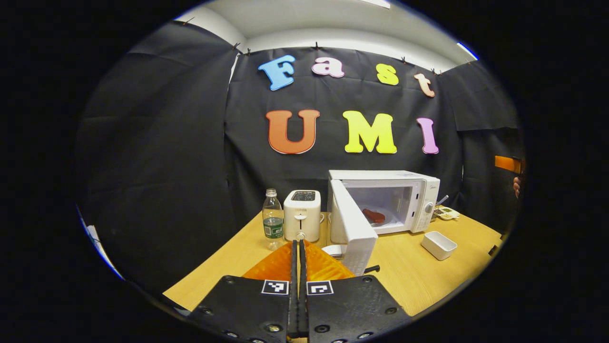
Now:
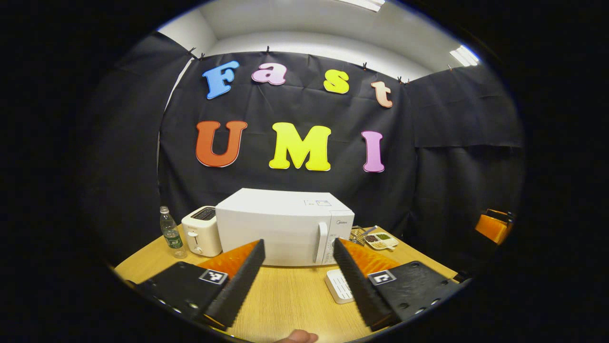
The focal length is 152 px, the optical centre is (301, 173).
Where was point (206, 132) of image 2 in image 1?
[278, 121]
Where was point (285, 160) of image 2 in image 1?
[359, 145]
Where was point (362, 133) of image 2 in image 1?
[417, 120]
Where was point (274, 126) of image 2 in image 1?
[344, 114]
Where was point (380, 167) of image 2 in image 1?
[436, 149]
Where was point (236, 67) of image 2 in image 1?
[292, 61]
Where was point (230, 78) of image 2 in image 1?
[290, 71]
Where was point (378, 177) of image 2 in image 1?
[433, 159]
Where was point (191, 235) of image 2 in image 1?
[298, 219]
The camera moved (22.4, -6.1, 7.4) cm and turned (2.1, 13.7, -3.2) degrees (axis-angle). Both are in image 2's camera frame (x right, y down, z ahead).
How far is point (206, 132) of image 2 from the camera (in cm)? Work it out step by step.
In image 1: (278, 121)
Lens distortion: too large to triangulate
Depth by eye ≈ 69.2 cm
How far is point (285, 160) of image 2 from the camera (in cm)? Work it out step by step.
In image 1: (359, 145)
Lens distortion: too large to triangulate
Depth by eye ≈ 80.2 cm
